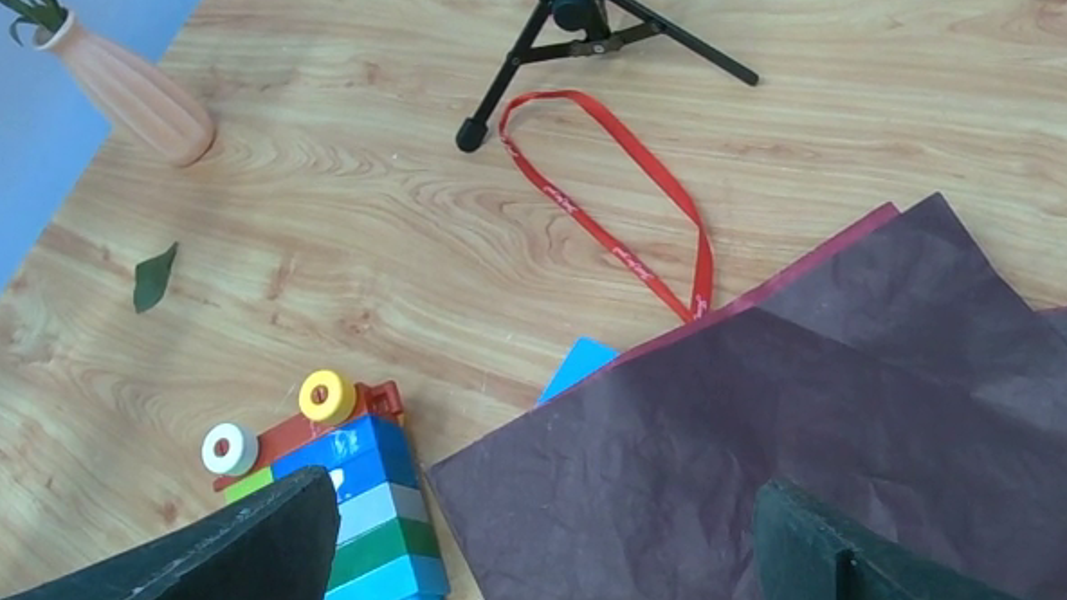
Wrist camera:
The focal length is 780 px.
**To drag the vase away from the centre of the photo, which way should it be pulled, left or right?**
left

**Would the centre of the photo get closer to the vase if the vase were nudged slightly leftward?**
no

